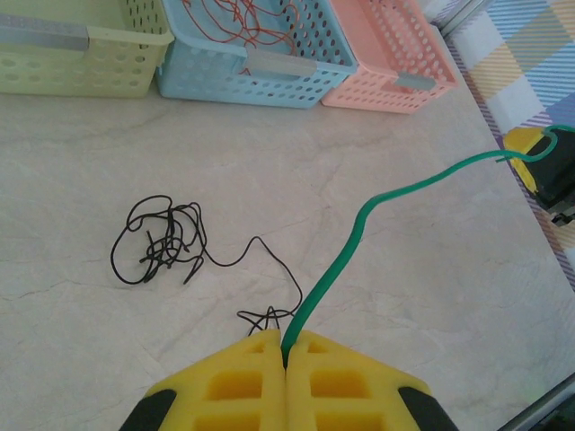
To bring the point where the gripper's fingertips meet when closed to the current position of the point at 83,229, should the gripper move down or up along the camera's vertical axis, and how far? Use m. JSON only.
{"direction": "up", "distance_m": 0.026}

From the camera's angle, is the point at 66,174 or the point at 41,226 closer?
the point at 41,226

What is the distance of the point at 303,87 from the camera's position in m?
0.395

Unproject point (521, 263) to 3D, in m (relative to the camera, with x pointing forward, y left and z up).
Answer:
(0.552, -0.378, -0.074)

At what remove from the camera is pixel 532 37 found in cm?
69.6

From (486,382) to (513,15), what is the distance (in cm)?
72.5

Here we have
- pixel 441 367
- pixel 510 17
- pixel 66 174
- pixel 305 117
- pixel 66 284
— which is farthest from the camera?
pixel 510 17

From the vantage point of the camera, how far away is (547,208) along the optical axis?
0.327 metres

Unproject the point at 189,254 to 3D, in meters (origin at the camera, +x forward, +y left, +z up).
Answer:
(0.299, 0.079, -0.032)

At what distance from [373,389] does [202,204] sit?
0.914ft

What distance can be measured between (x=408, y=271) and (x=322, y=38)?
0.978 feet

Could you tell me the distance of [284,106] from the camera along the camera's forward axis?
0.423 metres

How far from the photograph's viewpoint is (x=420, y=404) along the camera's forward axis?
58 millimetres

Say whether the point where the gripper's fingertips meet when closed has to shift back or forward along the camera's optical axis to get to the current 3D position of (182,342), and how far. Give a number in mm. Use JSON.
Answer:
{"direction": "forward", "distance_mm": 176}

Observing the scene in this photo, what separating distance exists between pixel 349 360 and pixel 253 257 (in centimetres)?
25.8

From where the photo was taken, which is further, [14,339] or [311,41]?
[311,41]

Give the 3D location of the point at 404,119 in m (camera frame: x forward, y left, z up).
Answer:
(0.555, -0.193, 0.153)

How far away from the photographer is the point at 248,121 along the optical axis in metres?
0.392

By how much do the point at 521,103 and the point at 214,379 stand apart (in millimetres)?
863

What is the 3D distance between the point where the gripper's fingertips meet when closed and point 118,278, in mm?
212

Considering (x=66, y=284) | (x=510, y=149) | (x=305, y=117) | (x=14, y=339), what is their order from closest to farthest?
1. (x=14, y=339)
2. (x=66, y=284)
3. (x=510, y=149)
4. (x=305, y=117)

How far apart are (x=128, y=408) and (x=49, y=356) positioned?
0.061m

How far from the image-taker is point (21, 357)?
0.718 ft

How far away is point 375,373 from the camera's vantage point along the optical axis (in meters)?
0.067

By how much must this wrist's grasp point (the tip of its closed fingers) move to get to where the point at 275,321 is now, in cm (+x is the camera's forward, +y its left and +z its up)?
(21.9, 0.7, -5.8)

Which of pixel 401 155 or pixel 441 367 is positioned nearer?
pixel 441 367

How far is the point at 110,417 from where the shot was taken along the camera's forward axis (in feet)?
0.748
